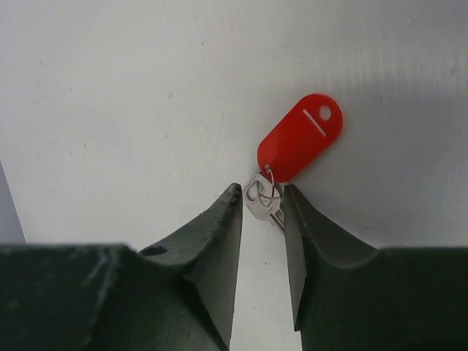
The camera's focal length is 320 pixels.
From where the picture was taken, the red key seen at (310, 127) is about 132 millimeters away.
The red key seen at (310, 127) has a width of 22 millimeters.
